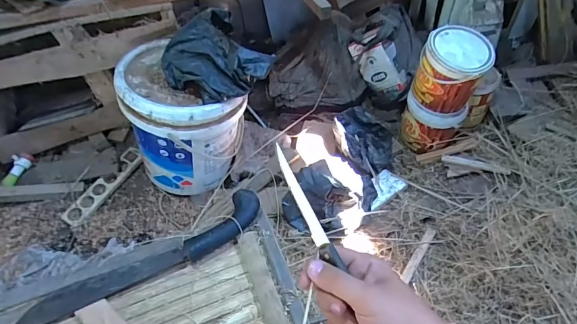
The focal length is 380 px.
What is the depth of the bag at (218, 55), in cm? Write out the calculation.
Edges: (180, 28), (247, 94)
Physical size: about 21.5 cm
Size in the image = sqrt((247 - 180)^2 + (94 - 28)^2) = 94 px
Depth = focal length * physical size / size in the image = 380 * 21.5 / 94 = 86.9 cm
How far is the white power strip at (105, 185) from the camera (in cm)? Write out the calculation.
Edges: (66, 223), (139, 151)
Physical size: about 29.5 cm
Size in the image = sqrt((139 - 66)^2 + (223 - 151)^2) = 103 px
Depth = focal length * physical size / size in the image = 380 * 29.5 / 103 = 108.8 cm
